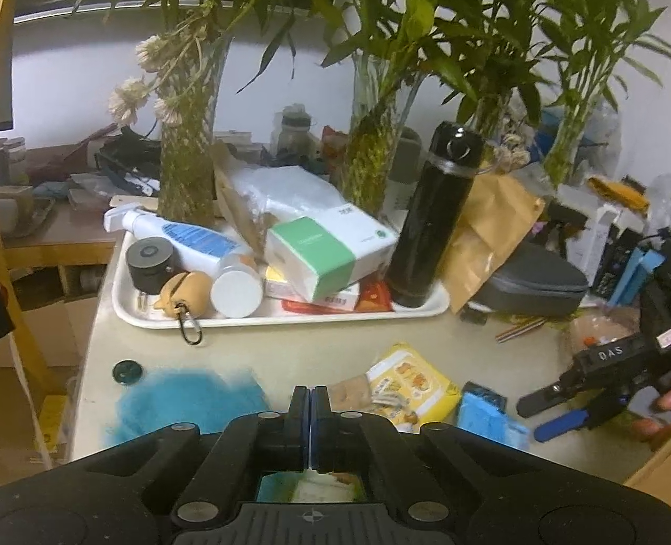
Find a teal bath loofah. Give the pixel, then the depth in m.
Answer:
(182,402), 0.316 m

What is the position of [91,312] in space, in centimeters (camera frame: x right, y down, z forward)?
(-51.4, 7.5, 70.1)

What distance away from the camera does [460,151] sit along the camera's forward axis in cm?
40.3

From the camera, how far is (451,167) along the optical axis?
16.32 inches

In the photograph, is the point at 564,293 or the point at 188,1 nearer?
the point at 188,1

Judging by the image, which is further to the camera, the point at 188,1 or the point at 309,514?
the point at 188,1

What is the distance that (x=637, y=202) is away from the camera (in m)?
0.731

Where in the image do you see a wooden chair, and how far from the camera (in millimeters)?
(1, 250), 458 millimeters

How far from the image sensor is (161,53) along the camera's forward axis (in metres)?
0.244

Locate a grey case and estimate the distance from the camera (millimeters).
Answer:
(533,282), 494 millimeters

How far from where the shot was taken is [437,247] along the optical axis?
18.67 inches

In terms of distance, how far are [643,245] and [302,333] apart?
0.696 meters

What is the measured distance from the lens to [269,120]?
95.0 cm

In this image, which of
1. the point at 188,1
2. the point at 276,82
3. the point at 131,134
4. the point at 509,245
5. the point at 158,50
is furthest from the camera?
the point at 276,82

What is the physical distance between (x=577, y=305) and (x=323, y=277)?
427mm

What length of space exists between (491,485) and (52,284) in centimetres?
89.2

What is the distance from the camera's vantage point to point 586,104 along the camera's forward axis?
0.628 metres

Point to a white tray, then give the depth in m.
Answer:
(263, 318), 0.409 m

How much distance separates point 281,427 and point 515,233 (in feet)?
1.534

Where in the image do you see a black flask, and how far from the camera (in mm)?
[430,218], 453 mm

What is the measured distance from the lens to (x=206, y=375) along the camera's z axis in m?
0.349

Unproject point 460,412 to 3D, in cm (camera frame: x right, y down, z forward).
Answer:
(11.7, 12.7, 32.9)
